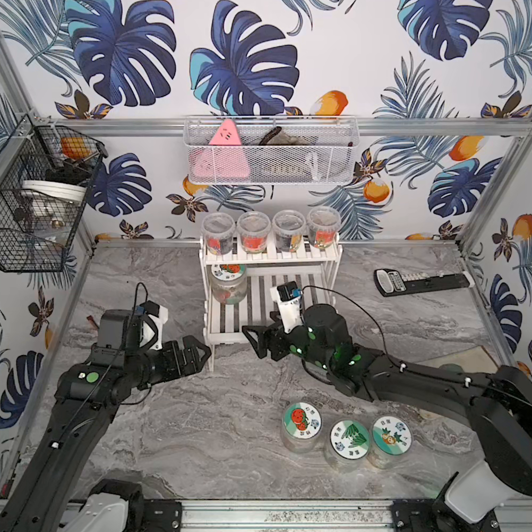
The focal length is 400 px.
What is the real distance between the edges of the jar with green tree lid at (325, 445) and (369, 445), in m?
0.09
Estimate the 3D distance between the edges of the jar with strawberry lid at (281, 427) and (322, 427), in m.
0.08
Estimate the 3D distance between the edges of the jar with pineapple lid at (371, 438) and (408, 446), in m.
0.07
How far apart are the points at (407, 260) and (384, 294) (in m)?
0.17
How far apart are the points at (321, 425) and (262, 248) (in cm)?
38.1
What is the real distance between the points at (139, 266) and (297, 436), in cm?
68.5
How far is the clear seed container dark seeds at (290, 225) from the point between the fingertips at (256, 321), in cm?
21.2
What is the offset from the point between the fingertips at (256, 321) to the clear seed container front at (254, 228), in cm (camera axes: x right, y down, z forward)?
-0.5, -19.0, -4.6
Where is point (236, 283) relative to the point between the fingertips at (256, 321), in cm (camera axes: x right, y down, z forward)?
-4.6, -8.2, 3.8
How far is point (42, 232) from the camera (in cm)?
86.3
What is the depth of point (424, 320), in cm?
106.1
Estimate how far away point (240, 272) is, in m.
0.88
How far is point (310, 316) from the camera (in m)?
0.67
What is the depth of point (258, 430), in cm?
88.0
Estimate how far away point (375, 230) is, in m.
1.25
